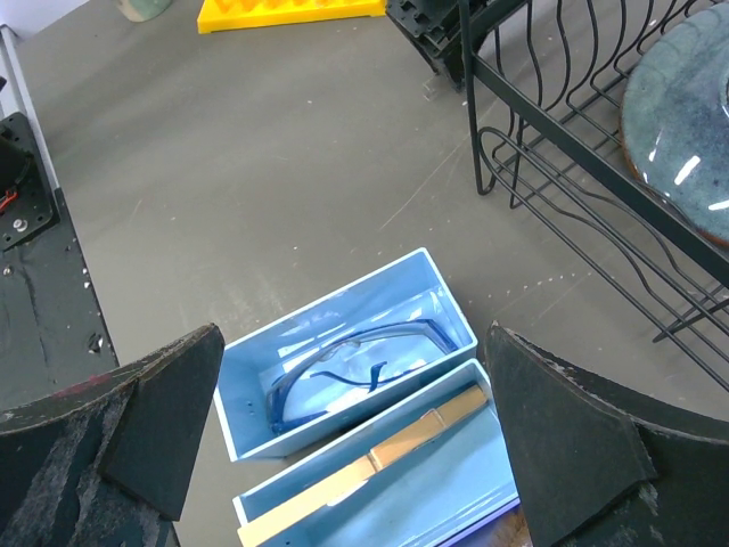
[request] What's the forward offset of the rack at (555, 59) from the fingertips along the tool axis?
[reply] 34.4 cm from the fingertips.
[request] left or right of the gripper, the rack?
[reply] Right!
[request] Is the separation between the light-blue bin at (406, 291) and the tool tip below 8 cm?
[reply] No.
